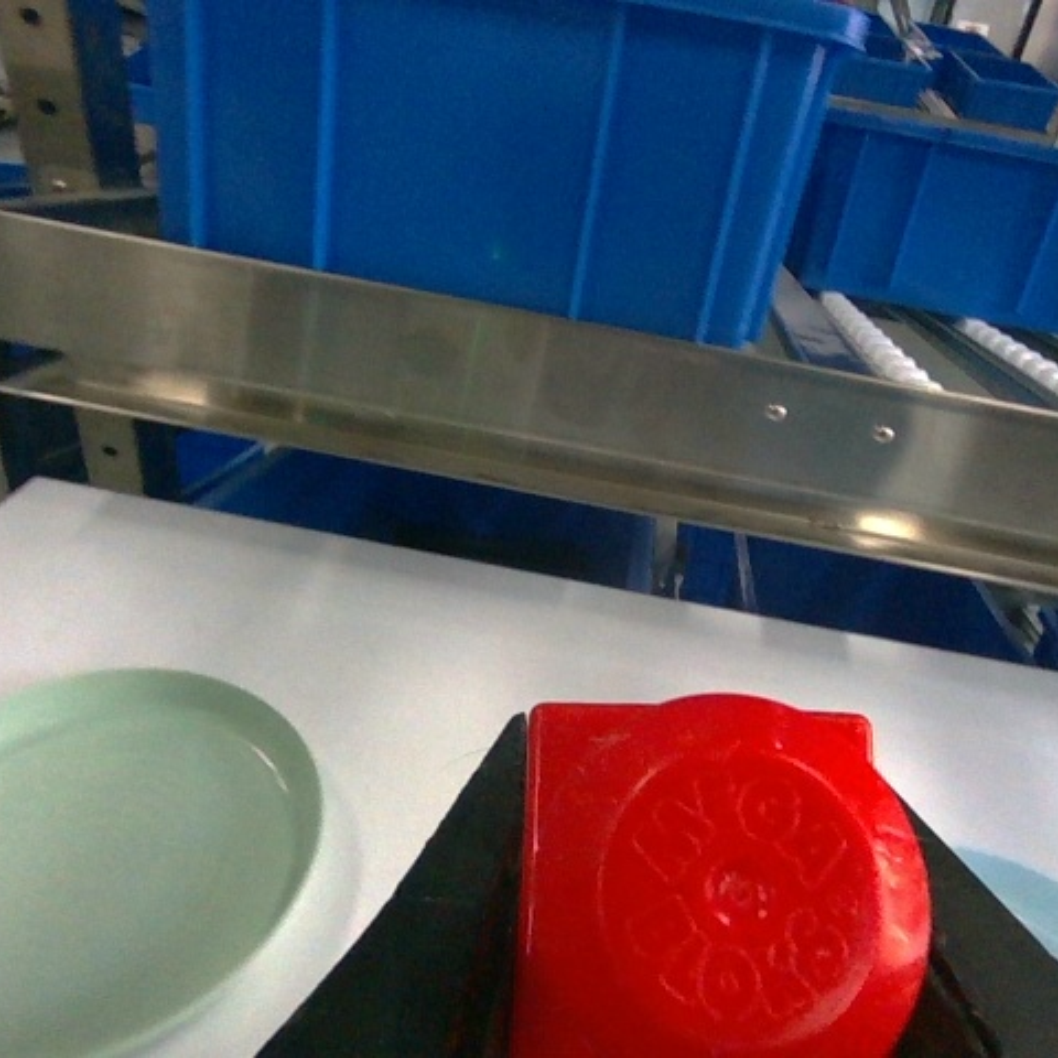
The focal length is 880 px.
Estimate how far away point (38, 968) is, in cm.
31.8
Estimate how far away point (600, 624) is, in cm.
53.7
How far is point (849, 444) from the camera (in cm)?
46.4
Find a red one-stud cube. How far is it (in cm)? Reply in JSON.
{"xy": [730, 871], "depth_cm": 6.6}
